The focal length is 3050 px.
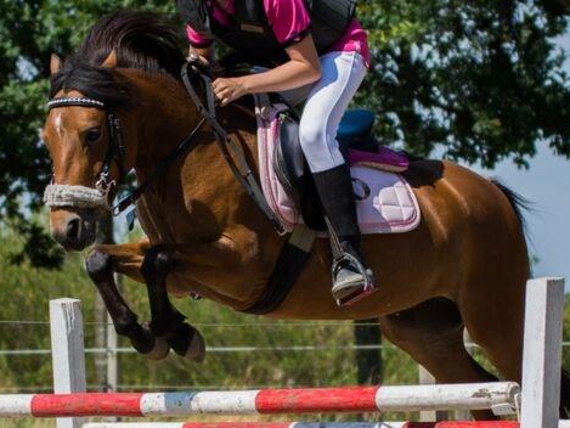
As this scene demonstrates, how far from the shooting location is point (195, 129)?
1115 cm

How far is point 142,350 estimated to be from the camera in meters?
10.7

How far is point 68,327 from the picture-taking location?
1200 centimetres

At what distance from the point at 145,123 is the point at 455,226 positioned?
5.58 feet

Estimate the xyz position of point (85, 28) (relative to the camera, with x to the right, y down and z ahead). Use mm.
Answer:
(-1761, -1637, 26984)

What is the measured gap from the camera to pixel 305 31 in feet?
35.4

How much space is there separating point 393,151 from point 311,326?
78.2 feet

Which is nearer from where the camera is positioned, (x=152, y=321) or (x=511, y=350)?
(x=152, y=321)

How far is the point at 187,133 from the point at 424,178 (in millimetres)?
1448

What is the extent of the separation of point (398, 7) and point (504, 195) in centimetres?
1266

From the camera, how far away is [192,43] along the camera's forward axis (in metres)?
11.6

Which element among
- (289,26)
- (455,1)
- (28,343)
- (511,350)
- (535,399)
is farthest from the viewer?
(28,343)

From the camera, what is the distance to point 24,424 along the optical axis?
26932mm

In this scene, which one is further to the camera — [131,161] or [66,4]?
[66,4]

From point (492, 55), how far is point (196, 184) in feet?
57.2

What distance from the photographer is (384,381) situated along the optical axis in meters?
29.8

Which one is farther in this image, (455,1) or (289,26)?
(455,1)

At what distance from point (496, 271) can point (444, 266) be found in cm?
59

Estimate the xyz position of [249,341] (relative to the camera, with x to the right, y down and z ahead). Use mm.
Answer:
(-402, 1451, 34881)

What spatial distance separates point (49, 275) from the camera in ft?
123

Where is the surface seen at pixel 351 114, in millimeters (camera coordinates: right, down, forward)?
(258, -382, 11811)

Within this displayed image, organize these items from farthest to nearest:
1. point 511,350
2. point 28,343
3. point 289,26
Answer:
point 28,343
point 511,350
point 289,26

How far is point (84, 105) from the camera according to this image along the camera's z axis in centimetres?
1049
